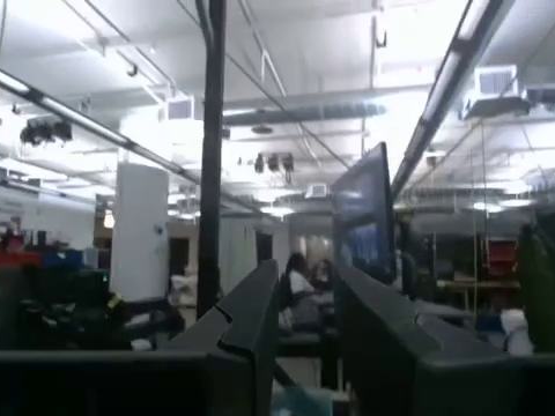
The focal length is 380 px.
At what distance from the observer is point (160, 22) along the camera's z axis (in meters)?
3.101

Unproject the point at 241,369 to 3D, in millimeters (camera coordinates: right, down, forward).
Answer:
(-5, 22, 50)

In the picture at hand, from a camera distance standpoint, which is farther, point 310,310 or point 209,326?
point 310,310

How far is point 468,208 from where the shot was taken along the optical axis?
4.472 metres

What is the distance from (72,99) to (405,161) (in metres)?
3.833

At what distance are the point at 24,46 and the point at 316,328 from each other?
3596mm

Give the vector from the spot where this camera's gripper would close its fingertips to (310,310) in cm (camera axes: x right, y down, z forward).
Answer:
(11.3, 36.2, 129.5)

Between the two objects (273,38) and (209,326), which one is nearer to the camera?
(209,326)

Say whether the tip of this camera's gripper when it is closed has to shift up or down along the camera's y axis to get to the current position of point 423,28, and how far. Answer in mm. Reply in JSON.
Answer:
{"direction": "up", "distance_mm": 1527}

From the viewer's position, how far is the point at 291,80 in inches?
153.27

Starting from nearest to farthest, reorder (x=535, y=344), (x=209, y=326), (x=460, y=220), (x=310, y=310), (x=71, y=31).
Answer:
(x=209, y=326), (x=535, y=344), (x=310, y=310), (x=71, y=31), (x=460, y=220)

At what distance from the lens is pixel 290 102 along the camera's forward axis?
4.040 meters

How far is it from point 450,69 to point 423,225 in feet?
6.440

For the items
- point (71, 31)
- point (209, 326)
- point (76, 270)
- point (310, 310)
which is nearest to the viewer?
point (209, 326)

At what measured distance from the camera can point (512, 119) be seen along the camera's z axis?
4004 millimetres

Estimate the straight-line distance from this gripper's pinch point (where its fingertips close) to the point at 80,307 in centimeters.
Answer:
84.2

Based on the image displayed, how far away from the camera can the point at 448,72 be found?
305.3cm

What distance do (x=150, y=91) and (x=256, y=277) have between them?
417.1cm

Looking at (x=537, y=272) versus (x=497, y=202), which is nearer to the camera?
(x=537, y=272)

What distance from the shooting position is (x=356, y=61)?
3612 mm

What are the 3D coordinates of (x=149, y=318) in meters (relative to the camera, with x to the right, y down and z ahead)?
(-0.339, 0.293, 0.989)

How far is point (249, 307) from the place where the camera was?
75 millimetres

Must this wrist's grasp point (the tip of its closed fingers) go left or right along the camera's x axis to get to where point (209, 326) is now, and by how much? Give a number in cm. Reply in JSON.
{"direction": "left", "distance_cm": 2.1}

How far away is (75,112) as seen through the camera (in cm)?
407.6

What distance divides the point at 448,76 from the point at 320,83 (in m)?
1.266

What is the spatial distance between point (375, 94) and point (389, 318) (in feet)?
13.665

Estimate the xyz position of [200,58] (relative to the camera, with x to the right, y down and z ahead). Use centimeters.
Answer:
(-71.5, -138.9, 348.7)
